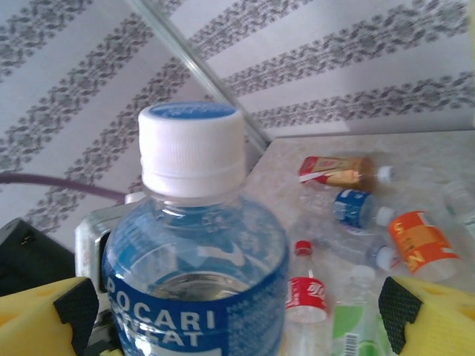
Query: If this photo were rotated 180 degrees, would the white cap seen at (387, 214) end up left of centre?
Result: Yes.
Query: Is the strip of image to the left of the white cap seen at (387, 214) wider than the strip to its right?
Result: Yes.
